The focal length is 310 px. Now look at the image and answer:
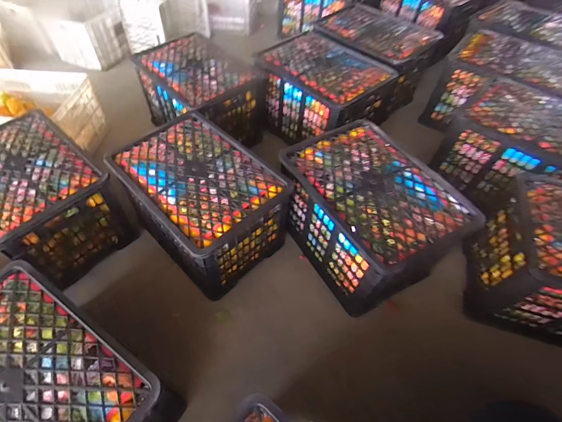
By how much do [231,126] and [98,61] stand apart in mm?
1109

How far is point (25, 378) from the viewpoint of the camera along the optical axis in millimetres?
539

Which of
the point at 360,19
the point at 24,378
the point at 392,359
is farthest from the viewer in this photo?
the point at 360,19

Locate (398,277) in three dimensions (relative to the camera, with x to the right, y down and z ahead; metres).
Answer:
(0.323, 0.189, 0.887)

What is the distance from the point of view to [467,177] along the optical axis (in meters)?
1.273

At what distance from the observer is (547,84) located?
1.306 m

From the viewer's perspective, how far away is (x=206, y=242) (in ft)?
2.542

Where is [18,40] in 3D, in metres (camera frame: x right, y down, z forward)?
(-1.631, -1.049, 1.868)

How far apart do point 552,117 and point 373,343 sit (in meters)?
0.985

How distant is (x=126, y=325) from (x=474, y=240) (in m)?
1.226

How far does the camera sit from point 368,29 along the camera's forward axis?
1.570 m

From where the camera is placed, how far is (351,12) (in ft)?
5.470

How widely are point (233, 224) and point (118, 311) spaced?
52.4 cm

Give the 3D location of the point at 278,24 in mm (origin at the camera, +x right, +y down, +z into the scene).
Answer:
(-28, -1228, 2172)

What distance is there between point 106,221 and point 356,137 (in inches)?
34.25

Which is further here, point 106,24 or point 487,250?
point 106,24

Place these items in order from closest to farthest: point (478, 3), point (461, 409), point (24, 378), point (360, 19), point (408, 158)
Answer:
point (24, 378)
point (461, 409)
point (408, 158)
point (360, 19)
point (478, 3)

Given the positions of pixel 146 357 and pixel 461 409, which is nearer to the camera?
pixel 461 409

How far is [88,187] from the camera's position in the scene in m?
0.868

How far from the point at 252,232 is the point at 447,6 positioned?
181.7 cm

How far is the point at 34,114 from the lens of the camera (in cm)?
105.1

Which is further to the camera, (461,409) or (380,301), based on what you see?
(380,301)

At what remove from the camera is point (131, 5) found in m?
1.626
